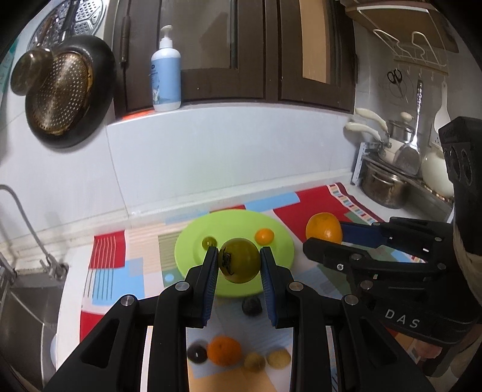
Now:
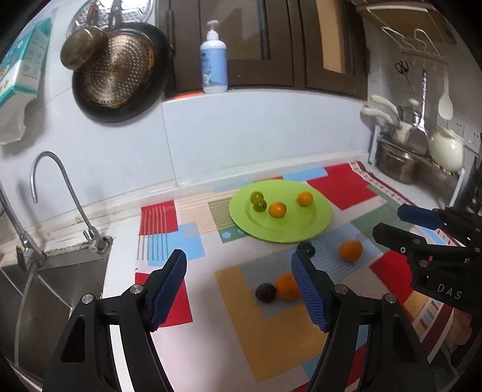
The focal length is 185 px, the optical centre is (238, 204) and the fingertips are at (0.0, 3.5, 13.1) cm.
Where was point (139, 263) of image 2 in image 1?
[85, 300]
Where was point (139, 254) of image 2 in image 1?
[86, 290]
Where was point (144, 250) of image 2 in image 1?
[91, 286]
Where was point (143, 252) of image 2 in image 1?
[89, 288]
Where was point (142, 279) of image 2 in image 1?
[86, 320]
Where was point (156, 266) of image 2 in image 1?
[100, 306]
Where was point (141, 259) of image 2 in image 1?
[87, 296]
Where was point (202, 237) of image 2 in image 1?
[145, 278]
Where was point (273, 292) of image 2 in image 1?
[203, 356]
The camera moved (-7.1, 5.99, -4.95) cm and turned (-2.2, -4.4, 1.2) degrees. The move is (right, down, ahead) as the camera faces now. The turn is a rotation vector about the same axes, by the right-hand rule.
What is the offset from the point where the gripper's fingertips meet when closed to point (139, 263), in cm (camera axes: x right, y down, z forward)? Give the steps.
Same point in image 1: (85, 300)
Lens distortion: too large to triangulate
Estimated depth: about 27.8 cm
Right of the camera: about -17.2 cm
Down from the camera: about 10.2 cm
From the fingertips = (right, down, depth) - fingertips = (-17.2, 10.2, 27.8) - (0.0, 3.5, 13.1) = (-17.2, 6.7, 14.7) cm
Would the fingertips close on that exact spot? no
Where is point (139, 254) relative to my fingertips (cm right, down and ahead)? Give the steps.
Same point in image 1: (86, 290)
Lens distortion: too large to triangulate
Estimated depth: about 29.6 cm
Right of the camera: about -18.2 cm
Down from the camera: about 9.0 cm
From the fingertips = (right, down, depth) - fingertips = (-18.2, 9.0, 29.6) - (0.0, 3.5, 13.1) = (-18.2, 5.5, 16.5) cm
Would the fingertips close on that exact spot? no
